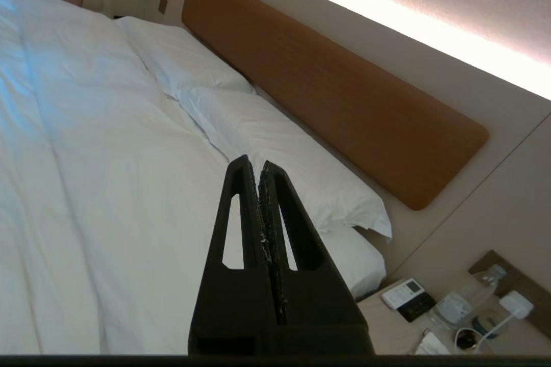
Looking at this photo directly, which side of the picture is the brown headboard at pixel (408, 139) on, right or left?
Right.
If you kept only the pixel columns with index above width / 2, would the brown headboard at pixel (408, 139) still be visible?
Yes.
